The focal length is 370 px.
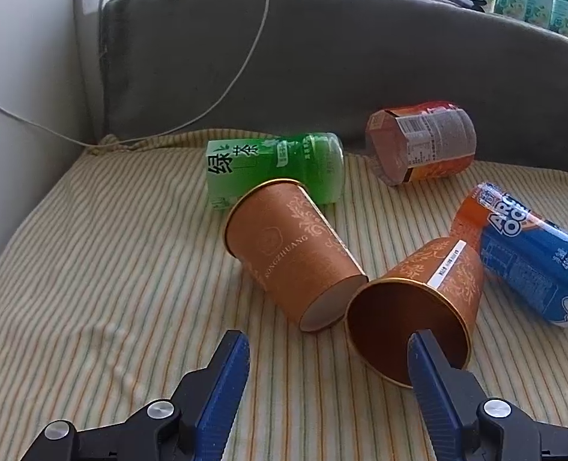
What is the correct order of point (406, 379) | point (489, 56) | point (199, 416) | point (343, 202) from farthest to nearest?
point (489, 56) → point (343, 202) → point (406, 379) → point (199, 416)

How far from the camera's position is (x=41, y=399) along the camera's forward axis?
0.591 ft

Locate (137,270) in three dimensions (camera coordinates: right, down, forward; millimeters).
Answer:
(-116, 30, 275)

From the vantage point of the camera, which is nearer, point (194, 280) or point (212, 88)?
point (194, 280)

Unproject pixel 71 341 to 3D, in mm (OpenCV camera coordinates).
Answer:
(-149, 74, 217)

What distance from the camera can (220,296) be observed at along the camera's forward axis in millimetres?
256

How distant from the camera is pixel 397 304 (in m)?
0.210

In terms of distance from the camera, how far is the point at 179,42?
41.0cm

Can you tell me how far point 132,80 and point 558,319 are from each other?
1.748ft

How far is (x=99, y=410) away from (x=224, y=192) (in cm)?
19.9

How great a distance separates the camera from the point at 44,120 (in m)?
0.387

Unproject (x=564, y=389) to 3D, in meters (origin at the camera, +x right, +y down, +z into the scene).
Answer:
(0.182, 0.106, 0.175)

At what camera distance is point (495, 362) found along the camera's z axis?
0.200 metres

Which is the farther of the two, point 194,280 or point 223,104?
point 223,104

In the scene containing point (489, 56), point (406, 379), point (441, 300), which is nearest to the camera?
point (441, 300)

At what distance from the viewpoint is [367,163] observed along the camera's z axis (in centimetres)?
40.4

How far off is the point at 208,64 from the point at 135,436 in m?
0.439

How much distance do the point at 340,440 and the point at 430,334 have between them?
103 millimetres

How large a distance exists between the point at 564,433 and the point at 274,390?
161mm

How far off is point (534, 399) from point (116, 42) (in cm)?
57.3

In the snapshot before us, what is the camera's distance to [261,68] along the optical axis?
16.51 inches

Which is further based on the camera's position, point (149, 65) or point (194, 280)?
point (149, 65)

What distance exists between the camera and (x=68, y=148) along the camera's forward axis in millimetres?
446
